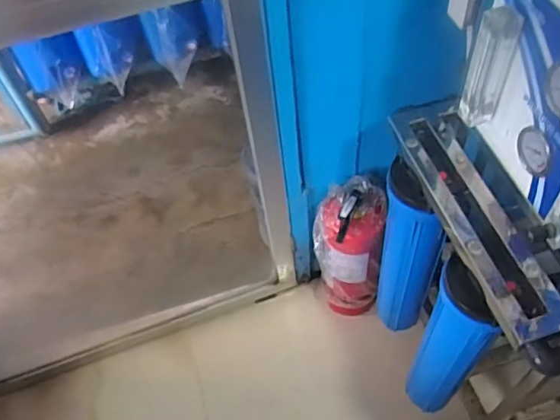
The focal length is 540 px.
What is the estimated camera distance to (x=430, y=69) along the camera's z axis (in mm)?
967

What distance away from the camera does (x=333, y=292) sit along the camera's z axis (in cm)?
131.7

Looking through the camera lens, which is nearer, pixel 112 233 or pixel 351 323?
pixel 351 323

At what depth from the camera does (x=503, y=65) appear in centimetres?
68.8

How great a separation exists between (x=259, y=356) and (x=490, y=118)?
87.4 centimetres

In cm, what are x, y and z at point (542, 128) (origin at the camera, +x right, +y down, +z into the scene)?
(32.6, -10.2, 65.2)

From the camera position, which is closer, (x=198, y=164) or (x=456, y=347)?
(x=456, y=347)

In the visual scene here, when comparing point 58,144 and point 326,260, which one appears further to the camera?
point 58,144

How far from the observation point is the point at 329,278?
1289mm

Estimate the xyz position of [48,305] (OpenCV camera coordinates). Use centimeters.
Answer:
(-62.1, 25.7, 148.0)

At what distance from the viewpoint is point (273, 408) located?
130.6 cm

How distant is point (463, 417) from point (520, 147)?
742 millimetres

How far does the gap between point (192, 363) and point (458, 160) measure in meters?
0.89

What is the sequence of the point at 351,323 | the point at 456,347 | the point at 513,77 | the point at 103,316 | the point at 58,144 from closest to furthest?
the point at 513,77 → the point at 456,347 → the point at 351,323 → the point at 103,316 → the point at 58,144

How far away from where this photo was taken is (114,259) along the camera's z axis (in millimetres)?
1593

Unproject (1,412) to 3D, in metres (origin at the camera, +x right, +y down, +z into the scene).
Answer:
(-0.676, 0.492, 1.347)

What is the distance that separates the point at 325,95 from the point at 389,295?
0.43 metres

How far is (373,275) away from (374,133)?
34.6cm

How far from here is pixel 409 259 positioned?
95.6cm

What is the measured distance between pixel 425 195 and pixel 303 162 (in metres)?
0.34

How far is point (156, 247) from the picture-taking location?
160.2 centimetres

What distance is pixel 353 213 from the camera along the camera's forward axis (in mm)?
1076

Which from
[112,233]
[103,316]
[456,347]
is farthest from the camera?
[112,233]
